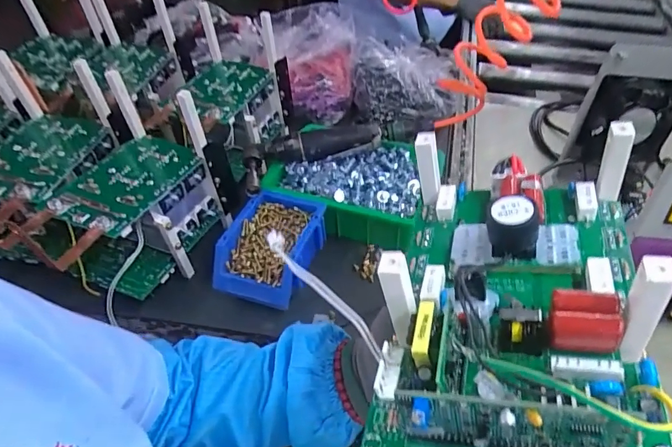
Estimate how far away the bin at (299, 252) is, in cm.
59.4
